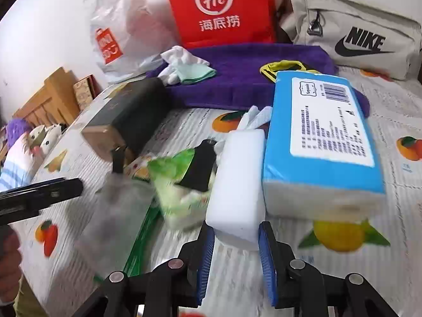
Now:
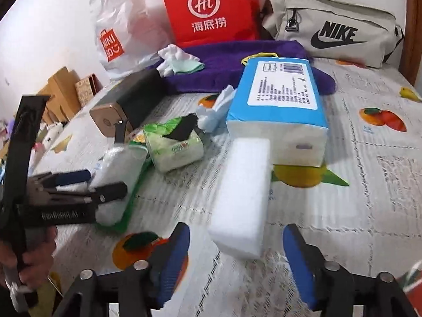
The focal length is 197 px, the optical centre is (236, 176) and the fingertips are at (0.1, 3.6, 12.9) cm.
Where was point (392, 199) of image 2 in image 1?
out of view
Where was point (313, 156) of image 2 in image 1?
[359, 216]
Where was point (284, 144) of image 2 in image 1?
[330, 205]
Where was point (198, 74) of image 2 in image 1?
[211, 85]
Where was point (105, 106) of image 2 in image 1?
[99, 130]
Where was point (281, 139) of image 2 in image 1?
[328, 200]
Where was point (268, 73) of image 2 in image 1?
[307, 99]
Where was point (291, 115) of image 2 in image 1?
[346, 176]
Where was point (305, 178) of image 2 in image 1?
[348, 239]
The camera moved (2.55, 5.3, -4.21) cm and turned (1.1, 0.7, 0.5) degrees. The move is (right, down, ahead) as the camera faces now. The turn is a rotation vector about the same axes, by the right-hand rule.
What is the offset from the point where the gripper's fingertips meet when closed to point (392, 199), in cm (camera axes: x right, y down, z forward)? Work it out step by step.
Match in image 1: out of view, so can't triangulate
Depth ≈ 14.9 cm
Right of the camera ≈ 15.5 cm
Down from the camera ≈ 2.2 cm
From the fingertips = (right, down, depth) - fingertips = (15.5, 2.2, 14.9) - (0.1, 3.6, 12.9) = (15.4, -1.4, 2.0) cm
Is that point where the fingertips would close? no
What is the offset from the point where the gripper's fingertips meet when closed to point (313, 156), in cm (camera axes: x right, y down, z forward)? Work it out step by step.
Match in image 1: (359, 216)
Lens distortion: too large to triangulate
Depth ≈ 17.7 cm
Right of the camera ≈ 7.4 cm
Down from the camera ≈ -1.9 cm
From the fingertips = (right, down, depth) - fingertips = (7.4, -1.9, 17.7) - (0.1, 3.6, 12.9) = (7.3, -5.5, 4.8) cm
Is that point where the fingertips would close? no
